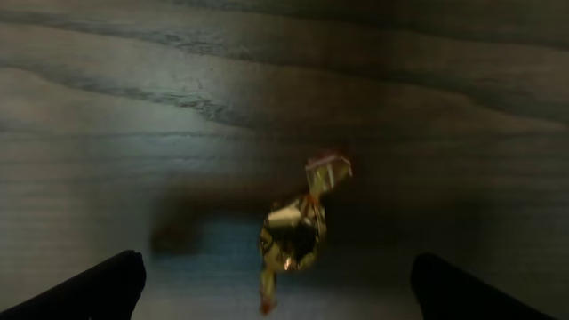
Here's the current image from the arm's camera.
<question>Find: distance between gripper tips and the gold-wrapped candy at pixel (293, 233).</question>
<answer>The fingertips are 10 millimeters from the gold-wrapped candy at pixel (293, 233).</answer>
